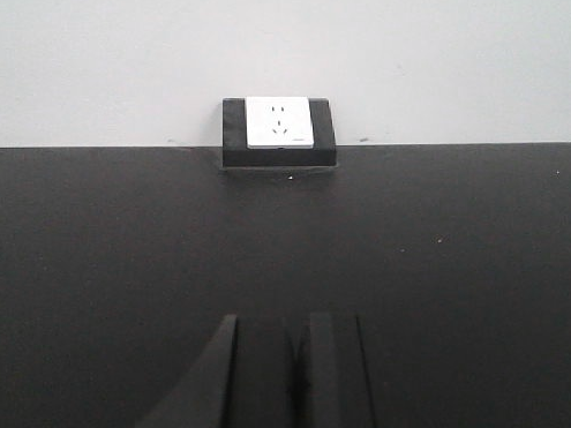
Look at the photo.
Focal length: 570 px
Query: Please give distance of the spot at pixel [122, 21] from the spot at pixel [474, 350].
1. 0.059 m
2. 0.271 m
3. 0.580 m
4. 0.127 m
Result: 3
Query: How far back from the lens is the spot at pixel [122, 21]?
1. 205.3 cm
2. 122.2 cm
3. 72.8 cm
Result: 3
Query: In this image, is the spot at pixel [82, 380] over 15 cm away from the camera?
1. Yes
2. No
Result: 1
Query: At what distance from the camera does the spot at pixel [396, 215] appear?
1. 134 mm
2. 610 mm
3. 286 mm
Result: 2
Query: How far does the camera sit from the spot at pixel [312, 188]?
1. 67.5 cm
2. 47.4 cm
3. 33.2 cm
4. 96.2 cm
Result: 1
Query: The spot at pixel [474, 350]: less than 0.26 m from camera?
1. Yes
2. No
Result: 2
